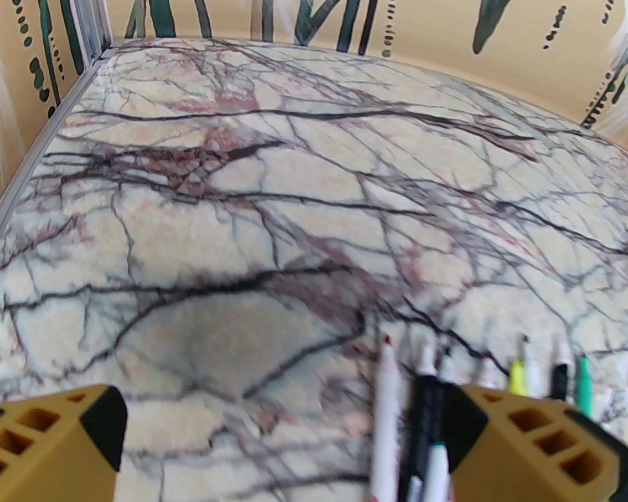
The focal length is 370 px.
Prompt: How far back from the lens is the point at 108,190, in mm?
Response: roughly 257 millimeters

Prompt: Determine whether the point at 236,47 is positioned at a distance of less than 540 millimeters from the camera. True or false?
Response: true

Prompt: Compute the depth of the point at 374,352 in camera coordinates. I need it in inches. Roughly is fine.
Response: roughly 9 inches

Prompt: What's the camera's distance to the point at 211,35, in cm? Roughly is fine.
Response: roughly 41 centimeters

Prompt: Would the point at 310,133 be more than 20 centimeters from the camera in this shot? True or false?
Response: true

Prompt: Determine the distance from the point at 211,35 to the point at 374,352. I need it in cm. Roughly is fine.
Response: roughly 43 centimeters

